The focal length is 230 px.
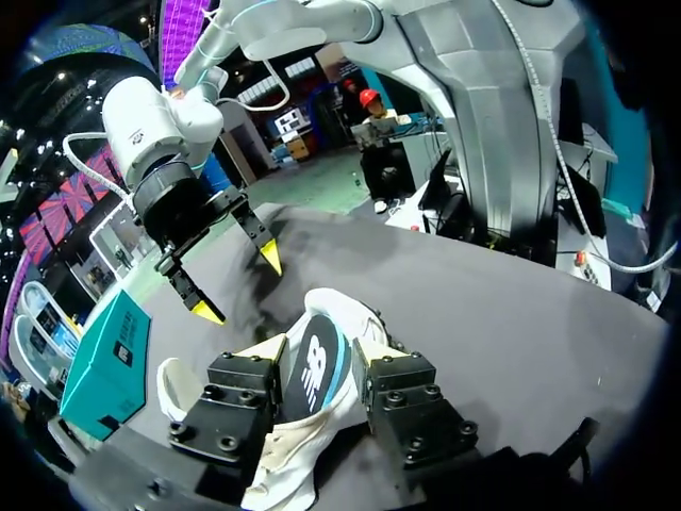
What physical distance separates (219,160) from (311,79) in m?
3.069

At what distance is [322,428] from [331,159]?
4.676 metres

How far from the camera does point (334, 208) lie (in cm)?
240.0

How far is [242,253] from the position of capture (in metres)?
0.584

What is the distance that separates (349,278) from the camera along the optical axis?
0.341 metres

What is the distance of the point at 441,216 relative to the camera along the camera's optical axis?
2.289ft

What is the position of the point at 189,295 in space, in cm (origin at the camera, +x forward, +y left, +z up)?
(20.7, 15.4, -4.4)

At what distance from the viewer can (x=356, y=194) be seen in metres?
2.447

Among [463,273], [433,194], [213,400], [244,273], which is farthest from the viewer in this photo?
[433,194]

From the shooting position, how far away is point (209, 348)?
336 millimetres

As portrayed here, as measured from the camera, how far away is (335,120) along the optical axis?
450.6 cm

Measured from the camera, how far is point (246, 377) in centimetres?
7.1

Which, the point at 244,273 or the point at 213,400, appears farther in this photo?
the point at 244,273

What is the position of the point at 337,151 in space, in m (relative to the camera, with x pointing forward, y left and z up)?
(4.614, -0.137, 2.277)

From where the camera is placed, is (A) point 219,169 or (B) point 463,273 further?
(A) point 219,169

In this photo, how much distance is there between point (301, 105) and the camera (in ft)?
15.314

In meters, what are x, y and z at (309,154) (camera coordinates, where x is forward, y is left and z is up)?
(5.050, 0.544, 2.411)

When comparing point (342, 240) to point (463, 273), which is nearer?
point (463, 273)

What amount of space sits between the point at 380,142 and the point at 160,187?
5.626 ft

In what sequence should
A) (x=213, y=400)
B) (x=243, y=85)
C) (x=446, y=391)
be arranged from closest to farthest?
(x=213, y=400) → (x=446, y=391) → (x=243, y=85)

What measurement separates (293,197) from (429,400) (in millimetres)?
3398

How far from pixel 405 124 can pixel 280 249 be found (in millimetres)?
1118

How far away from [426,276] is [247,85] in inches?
259.10
